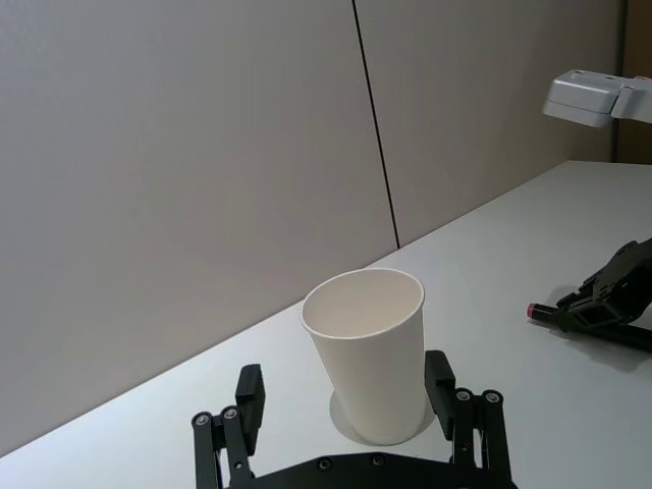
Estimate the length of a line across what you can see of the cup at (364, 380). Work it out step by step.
Real size: about 13.0 cm
Edges: (361, 269), (366, 442)
Apparent size = sqrt((366 - 361)^2 + (442 - 269)^2) = 173 px
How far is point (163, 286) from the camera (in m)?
0.424
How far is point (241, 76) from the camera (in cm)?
42.0
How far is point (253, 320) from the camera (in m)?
0.490
